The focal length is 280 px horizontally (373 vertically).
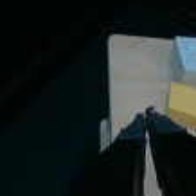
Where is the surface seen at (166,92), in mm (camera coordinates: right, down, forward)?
(58, -3, 236)

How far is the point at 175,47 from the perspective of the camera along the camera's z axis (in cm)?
24.9

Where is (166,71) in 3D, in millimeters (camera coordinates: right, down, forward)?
(62, -18, 251)

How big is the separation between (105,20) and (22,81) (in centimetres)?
16.9

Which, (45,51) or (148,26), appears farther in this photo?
(148,26)

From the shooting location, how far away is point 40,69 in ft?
1.23

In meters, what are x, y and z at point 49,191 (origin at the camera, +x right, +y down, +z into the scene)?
(-0.047, 0.070, 0.297)

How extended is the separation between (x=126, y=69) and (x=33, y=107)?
0.15 meters

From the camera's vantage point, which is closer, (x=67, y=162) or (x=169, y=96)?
(x=169, y=96)

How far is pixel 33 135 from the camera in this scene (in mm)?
332

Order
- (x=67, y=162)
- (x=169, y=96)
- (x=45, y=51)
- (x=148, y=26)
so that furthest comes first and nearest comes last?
1. (x=148, y=26)
2. (x=45, y=51)
3. (x=67, y=162)
4. (x=169, y=96)

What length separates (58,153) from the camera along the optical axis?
1.053 ft

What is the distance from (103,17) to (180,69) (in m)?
0.25

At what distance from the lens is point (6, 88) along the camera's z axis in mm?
350

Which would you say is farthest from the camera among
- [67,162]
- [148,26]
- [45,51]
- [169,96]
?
[148,26]

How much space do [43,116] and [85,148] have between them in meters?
0.06

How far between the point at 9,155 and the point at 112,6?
0.26 metres

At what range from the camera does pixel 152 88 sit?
0.24 metres

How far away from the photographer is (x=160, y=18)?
491 mm

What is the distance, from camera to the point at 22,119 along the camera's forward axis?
344 mm

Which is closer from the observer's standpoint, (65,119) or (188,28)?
(65,119)

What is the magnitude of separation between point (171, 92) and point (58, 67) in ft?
0.68

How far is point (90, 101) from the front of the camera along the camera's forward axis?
1.198ft
